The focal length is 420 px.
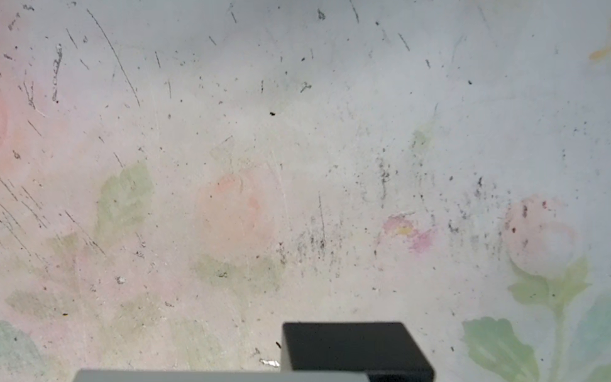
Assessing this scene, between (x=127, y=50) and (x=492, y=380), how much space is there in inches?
10.42

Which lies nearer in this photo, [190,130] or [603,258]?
[190,130]

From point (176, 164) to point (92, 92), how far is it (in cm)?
5.8

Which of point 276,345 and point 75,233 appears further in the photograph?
point 276,345

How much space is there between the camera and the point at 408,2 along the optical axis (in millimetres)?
230

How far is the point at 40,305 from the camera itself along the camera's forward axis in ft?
0.74

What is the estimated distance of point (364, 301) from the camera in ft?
0.82

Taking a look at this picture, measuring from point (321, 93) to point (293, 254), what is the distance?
81 mm

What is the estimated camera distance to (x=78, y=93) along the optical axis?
214 mm

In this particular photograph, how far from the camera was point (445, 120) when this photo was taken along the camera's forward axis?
0.24m

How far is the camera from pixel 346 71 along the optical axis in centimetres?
23.1

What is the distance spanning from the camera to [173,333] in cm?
23.9

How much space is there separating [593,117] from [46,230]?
0.29 meters

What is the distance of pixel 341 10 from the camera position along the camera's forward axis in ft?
0.74

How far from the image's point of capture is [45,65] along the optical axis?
0.688 ft

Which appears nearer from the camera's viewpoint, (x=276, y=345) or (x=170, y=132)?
(x=170, y=132)

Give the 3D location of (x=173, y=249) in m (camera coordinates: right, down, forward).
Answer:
(-0.076, 0.032, 0.232)

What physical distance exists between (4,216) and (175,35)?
0.456 feet

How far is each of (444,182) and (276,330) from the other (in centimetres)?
11.7

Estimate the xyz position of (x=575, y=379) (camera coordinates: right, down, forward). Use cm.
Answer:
(14.6, 10.0, 26.9)

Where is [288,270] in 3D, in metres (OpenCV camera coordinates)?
(-0.010, 0.042, 0.241)
